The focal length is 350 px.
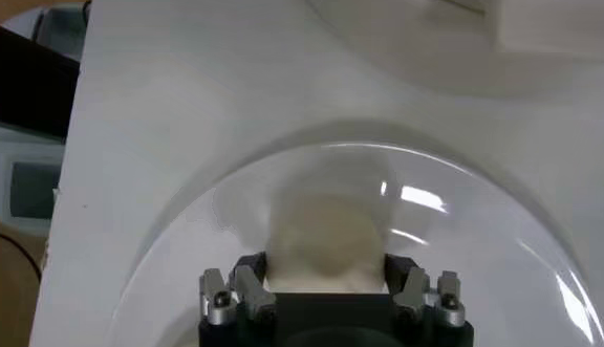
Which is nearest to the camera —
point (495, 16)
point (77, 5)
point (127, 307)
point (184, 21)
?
point (495, 16)

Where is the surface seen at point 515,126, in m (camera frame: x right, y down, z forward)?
(0.157, -0.035, 0.253)

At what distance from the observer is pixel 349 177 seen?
231 mm

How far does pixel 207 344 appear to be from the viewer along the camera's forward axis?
0.134m

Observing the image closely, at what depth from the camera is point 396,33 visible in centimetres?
21.0

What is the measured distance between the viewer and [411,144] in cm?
25.3

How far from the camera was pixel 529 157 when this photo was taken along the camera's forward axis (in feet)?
0.816

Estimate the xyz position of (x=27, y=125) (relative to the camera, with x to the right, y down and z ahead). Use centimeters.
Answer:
(-52.3, -9.2, 66.9)

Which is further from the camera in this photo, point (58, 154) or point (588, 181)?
point (58, 154)

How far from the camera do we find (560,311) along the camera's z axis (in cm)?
21.9

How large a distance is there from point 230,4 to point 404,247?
22.7 cm

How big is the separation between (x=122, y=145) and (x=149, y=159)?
0.024 m

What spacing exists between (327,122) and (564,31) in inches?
6.06

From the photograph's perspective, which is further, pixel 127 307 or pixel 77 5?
pixel 77 5

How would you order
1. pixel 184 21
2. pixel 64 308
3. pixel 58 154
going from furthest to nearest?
pixel 58 154 > pixel 184 21 > pixel 64 308

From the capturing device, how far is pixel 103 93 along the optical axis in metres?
0.267

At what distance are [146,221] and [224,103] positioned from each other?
0.103m

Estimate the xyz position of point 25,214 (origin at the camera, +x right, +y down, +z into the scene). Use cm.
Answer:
(-62.5, 9.3, 78.8)

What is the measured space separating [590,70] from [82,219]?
1.289 feet

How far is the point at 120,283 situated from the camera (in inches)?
9.57

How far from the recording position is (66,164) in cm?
25.9

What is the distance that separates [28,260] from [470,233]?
117.5cm

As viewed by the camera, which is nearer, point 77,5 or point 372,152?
point 372,152
